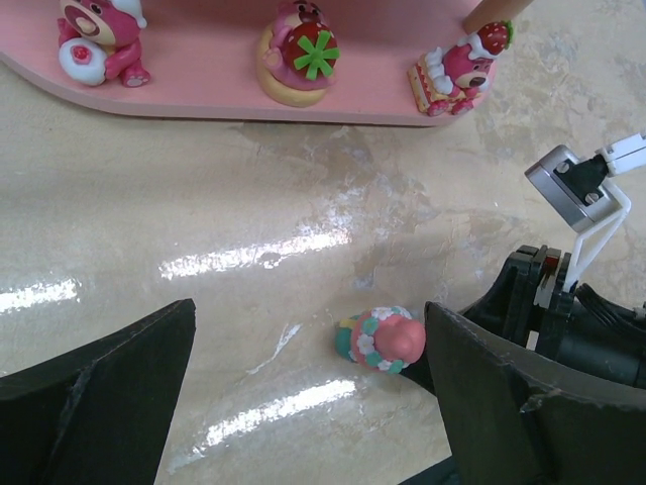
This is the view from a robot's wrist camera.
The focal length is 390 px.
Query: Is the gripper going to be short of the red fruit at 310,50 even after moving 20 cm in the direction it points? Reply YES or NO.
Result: NO
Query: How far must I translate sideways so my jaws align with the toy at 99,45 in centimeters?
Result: left: 10.9
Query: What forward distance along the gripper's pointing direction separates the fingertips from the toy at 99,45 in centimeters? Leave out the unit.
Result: 13.0
